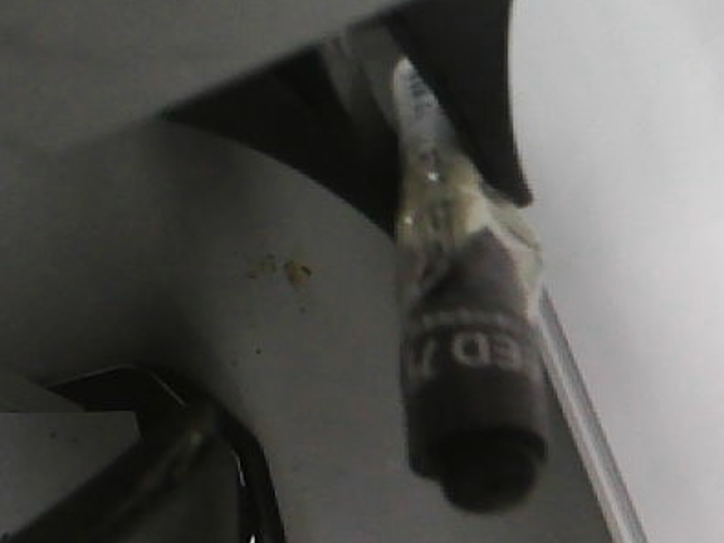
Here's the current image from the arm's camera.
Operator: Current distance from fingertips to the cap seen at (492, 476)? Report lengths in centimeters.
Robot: The cap seen at (492, 476) is 0.4 centimeters away.
